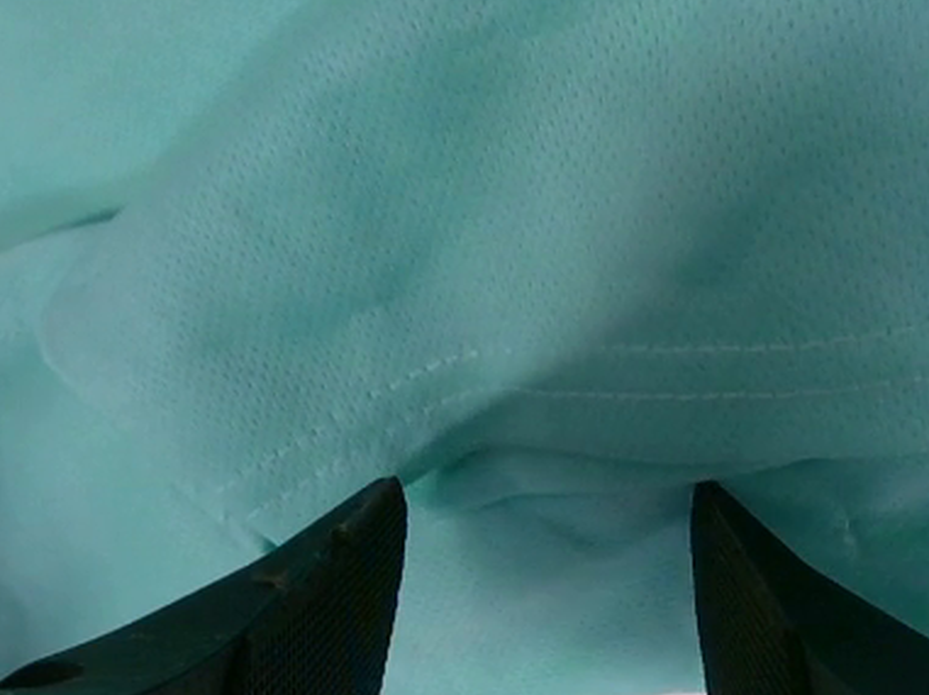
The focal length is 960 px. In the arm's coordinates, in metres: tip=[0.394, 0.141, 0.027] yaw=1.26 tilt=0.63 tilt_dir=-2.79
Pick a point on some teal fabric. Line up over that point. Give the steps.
Teal fabric: pixel (861, 164)
Going straight down, the gripper lands at: (554, 496)
Gap right in the picture ≈ 0.042 m
Gap up in the picture ≈ 0.056 m
Picture right, in the arm's axes = (cos(yaw), sin(yaw)) = (cos(1.26), sin(1.26)) = (0.306, 0.952)
Picture up, in the arm's axes = (-sin(yaw), cos(yaw)) = (-0.952, 0.306)
Move = gap right × picture right + gap up × picture up = 0.042 × (0.306, 0.952) + 0.056 × (-0.952, 0.306) = (-0.040, 0.057) m
Target = tip + move = (0.394, 0.141) + (-0.040, 0.057) = (0.354, 0.198) m
Distance to move = √((-0.040)² + 0.057²) = 0.070 m
Lined up to begin with (within 0.02 m)? 0.070 ≥ 0.02, so no
